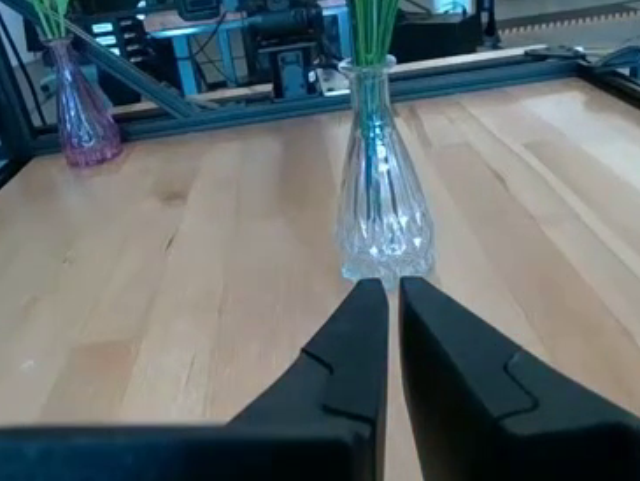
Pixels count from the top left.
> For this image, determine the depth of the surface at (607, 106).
It's roughly 0.617 m from the lens.
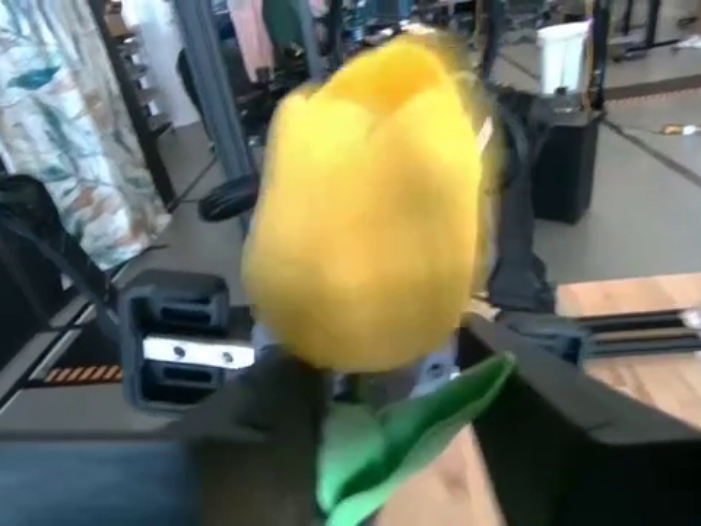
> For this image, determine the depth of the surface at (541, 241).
It's roughly 2.626 m from the lens.
